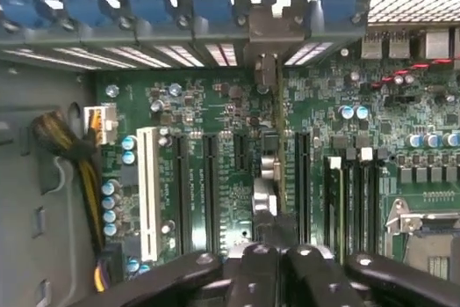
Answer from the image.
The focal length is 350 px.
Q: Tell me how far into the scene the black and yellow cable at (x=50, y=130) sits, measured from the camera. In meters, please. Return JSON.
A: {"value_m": 0.161}
